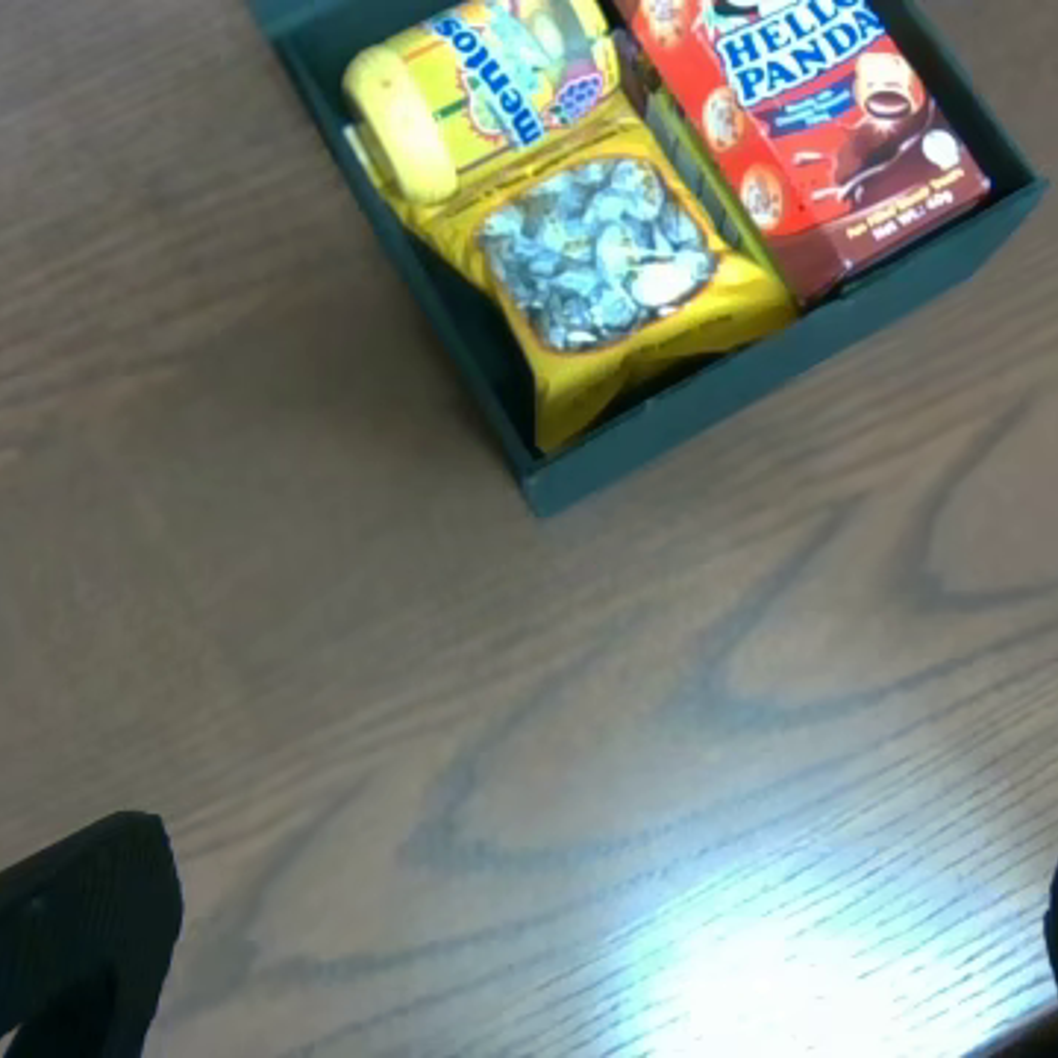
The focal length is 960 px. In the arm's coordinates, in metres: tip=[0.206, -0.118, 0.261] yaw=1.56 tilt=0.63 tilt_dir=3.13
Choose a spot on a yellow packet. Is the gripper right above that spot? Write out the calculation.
Yellow packet: at (580, 236)
Going straight down, the gripper lands at: (599, 747)
Gap right in the image ≈ -0.010 m
Gap up in the image ≈ 0.186 m
Image right, in the arm's axes = (cos(yaw), sin(yaw)) = (cos(1.56), sin(1.56)) = (0.011, 1.000)
Image up, in the arm's axes = (-sin(yaw), cos(yaw)) = (-1.000, 0.011)
Move = gap right · image right + gap up · image up = -0.010 · (0.011, 1.000) + 0.186 · (-1.000, 0.011) = (-0.186, -0.008) m
Goal = tip + move = (0.206, -0.118) + (-0.186, -0.008) = (0.020, -0.126) m
Length of the move = √((-0.186)² + (-0.008)²) = 0.186 m
Lined up (within 0.02 m)? 0.186 ≥ 0.02, so no
